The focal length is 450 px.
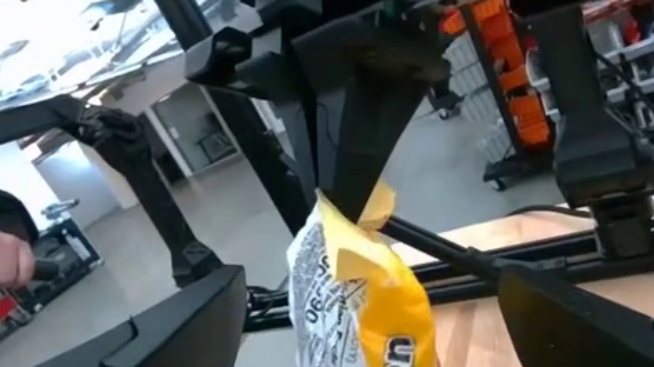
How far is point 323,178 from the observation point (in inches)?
6.59

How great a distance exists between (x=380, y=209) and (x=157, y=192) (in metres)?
0.62

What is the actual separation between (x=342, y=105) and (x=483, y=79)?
8.301 feet

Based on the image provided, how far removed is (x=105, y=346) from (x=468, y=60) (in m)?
2.65

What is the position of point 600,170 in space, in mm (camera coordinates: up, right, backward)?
(12, 261, -424)

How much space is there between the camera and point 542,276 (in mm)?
95

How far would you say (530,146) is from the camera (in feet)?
7.97

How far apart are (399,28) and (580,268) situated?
44.3 centimetres

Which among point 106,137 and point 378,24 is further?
point 106,137

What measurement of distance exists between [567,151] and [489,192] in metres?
2.28

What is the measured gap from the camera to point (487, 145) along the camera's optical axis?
2645mm

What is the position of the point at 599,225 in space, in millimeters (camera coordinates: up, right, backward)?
(-45, 290, -469)

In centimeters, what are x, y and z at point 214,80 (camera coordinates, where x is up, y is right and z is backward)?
(5.2, -5.7, -22.8)

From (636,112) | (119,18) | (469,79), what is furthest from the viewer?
(119,18)

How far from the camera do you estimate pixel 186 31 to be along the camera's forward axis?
53.9cm

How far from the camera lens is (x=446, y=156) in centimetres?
354.9

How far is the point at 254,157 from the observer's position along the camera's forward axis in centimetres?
57.8

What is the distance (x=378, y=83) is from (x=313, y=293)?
3.34 inches

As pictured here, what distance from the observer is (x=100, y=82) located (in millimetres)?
4845

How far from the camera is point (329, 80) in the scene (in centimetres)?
16.2

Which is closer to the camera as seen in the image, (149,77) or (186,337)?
(186,337)

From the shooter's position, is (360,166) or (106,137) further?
(106,137)

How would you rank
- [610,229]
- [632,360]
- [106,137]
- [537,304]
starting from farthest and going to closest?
[106,137]
[610,229]
[537,304]
[632,360]
